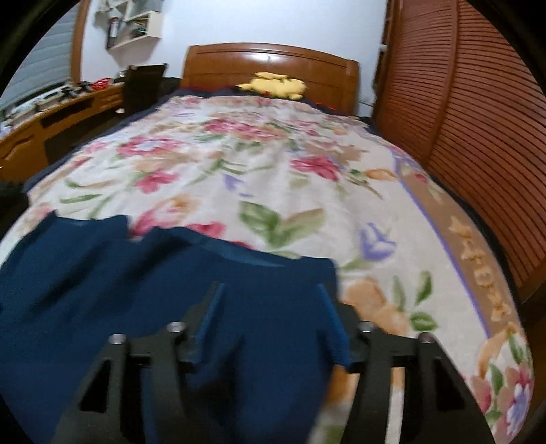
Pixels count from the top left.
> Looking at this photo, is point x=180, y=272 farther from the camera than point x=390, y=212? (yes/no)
no
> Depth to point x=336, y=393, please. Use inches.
Point x=336, y=393 sits 4.3 inches from the camera.
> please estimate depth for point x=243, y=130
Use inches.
The distance between the lens and point x=243, y=130 is 19.8 inches.
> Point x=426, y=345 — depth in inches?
The camera depth at point x=426, y=345 is 2.4 inches.
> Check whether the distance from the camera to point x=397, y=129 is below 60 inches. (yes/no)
yes
